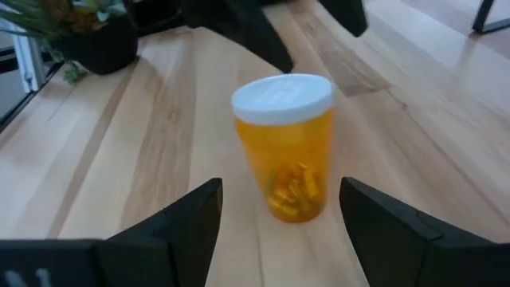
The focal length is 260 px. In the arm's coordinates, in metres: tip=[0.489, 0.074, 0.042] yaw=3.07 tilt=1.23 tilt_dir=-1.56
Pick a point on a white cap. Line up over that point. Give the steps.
White cap: pixel (280, 100)
Going straight down, the gripper lands at: (298, 241)
Offset right in the picture ≈ 0.006 m (measured parallel to the ground, though from here the point appears left of the landing spot)
Offset up in the picture ≈ 0.024 m
Picture right, in the arm's axes = (cos(yaw), sin(yaw)) = (cos(3.07), sin(3.07)) = (-0.997, 0.072)
Picture up, in the arm's axes = (-sin(yaw), cos(yaw)) = (-0.072, -0.997)
Move = offset right * picture right + offset up * picture up = 0.006 * (-0.997, 0.072) + 0.024 * (-0.072, -0.997) = (-0.008, -0.023) m
Goal = tip + move = (0.489, 0.074) + (-0.008, -0.023) = (0.481, 0.051) m
Distance to move = sqrt((-0.008)^2 + (-0.023)^2) = 0.024 m
Already lined up (within 0.02 m)? 0.024 >= 0.02, so no
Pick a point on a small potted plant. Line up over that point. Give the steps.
Small potted plant: pixel (84, 30)
Going straight down, the gripper lands at: (298, 241)
Offset right in the picture ≈ -0.208 m
Offset up in the picture ≈ 0.239 m
Picture right, in the arm's axes = (cos(yaw), sin(yaw)) = (cos(3.07), sin(3.07)) = (-0.997, 0.072)
Picture up, in the arm's axes = (-sin(yaw), cos(yaw)) = (-0.072, -0.997)
Move = offset right * picture right + offset up * picture up = -0.208 * (-0.997, 0.072) + 0.239 * (-0.072, -0.997) = (0.190, -0.253) m
Goal = tip + move = (0.489, 0.074) + (0.190, -0.253) = (0.679, -0.179) m
Distance to move = sqrt(0.190^2 + (-0.253)^2) = 0.316 m
Already lined up (within 0.02 m)? 0.316 >= 0.02, so no
